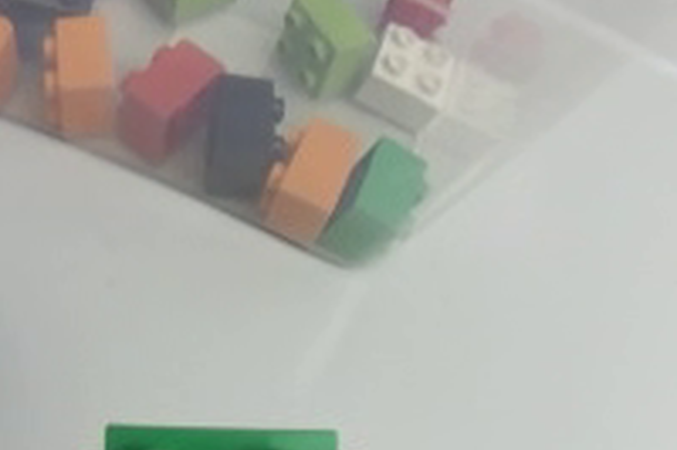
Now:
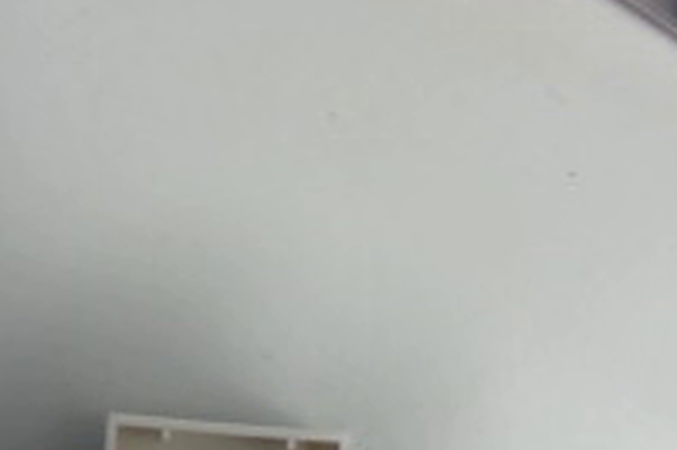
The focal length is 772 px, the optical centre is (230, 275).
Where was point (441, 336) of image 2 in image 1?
[36, 372]
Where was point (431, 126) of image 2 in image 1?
[36, 264]
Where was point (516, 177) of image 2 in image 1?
[82, 288]
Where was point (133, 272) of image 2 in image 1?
out of view
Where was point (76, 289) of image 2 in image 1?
out of view
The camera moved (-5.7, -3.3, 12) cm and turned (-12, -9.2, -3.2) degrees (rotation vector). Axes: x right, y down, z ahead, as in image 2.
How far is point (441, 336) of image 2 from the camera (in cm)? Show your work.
Match in image 1: (36, 372)
Lens distortion: small
With the camera's turn undone = (36, 372) rotated by (12, 9.2, 3.2) degrees = (164, 202)
Parallax in x = 164 - 441 = -277 px
Pixels from centre = 164 - 230 = -66 px
Depth = (focal length * move right - pixels from centre * move ahead) / parallax = (772 * (-5.7) - (-66) * 12) / (-277) = (-4400.4 - (-792)) / (-277) = -3608.4 / (-277) = 13.0 cm
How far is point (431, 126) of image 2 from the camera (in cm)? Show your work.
Match in image 1: (36, 264)
Lens distortion: too large to triangulate
Depth by eye ≈ 13.1 cm
